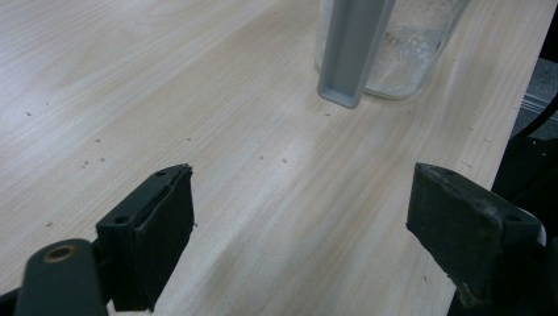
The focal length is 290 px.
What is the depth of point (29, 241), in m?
0.13
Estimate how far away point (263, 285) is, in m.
0.12
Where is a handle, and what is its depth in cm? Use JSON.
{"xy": [359, 16], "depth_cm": 10.9}
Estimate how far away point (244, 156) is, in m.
0.15
